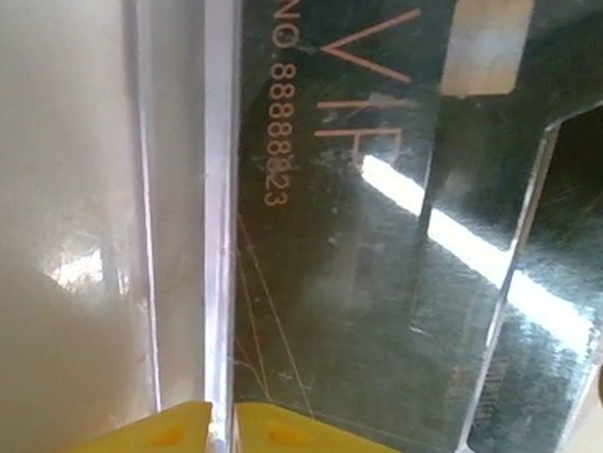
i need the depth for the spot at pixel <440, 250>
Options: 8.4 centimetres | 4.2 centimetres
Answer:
8.4 centimetres
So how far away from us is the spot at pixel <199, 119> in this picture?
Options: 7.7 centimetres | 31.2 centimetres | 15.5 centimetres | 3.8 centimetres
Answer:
7.7 centimetres
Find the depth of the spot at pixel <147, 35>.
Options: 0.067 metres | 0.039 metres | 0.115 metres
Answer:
0.067 metres
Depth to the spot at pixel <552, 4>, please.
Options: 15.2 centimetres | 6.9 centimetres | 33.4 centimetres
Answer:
6.9 centimetres
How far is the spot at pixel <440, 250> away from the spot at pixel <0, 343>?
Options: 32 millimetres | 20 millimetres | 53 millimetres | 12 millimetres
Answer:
53 millimetres
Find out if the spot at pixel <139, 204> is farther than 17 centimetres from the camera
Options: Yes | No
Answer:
No
